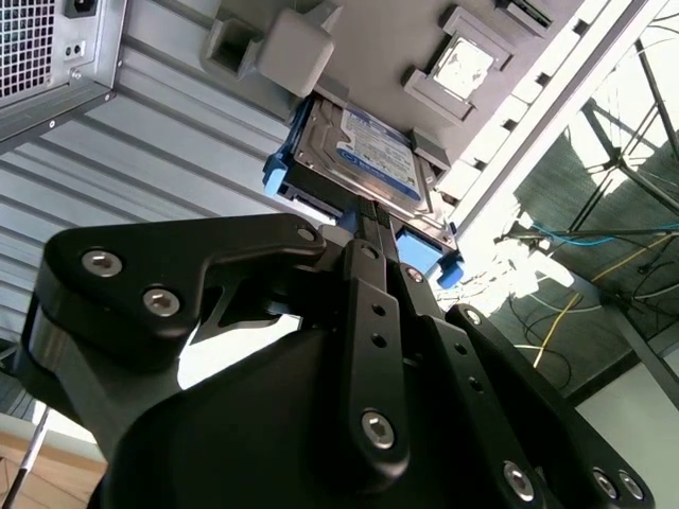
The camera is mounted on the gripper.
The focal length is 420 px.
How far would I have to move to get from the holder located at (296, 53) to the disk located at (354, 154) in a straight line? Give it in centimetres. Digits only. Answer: 7.4
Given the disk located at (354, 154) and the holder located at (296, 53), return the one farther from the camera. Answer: disk
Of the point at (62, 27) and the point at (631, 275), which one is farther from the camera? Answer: point at (631, 275)
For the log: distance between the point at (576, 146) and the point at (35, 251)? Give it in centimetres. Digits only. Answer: 129.3
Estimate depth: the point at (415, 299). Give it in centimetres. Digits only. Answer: 11.5
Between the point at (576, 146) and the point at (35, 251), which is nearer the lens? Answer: point at (35, 251)
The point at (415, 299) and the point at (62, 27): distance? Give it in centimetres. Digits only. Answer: 29.6
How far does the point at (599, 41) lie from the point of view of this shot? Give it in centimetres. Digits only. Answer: 30.8
